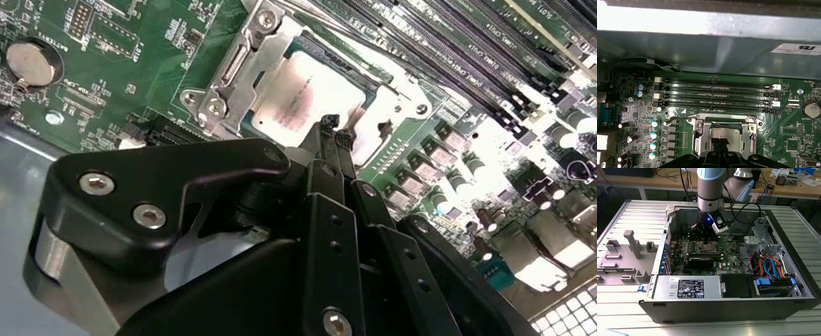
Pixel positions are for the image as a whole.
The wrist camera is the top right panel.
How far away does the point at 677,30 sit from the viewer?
3.9cm

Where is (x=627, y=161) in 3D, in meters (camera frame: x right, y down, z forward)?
(-0.102, 0.096, 0.173)

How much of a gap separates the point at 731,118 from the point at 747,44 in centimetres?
12.6

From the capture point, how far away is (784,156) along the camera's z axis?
183 mm

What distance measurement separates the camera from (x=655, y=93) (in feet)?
0.556

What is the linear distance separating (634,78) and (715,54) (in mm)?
131

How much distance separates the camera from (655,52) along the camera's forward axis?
0.123m

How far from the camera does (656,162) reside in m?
0.184

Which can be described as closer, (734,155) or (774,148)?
(734,155)

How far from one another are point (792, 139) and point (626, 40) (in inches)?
8.57

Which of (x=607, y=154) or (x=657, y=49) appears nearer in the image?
(x=657, y=49)

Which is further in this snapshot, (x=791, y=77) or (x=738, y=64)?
(x=791, y=77)

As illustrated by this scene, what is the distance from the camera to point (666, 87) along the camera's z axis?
181 millimetres

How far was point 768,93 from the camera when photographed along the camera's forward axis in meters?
0.180

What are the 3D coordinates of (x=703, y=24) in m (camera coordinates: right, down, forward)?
(-0.002, -0.017, 0.039)

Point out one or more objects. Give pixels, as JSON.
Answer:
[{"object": "thin wire lever", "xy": [676, 118]}]

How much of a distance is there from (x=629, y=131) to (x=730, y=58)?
0.168 metres

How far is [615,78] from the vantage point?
7.40 inches
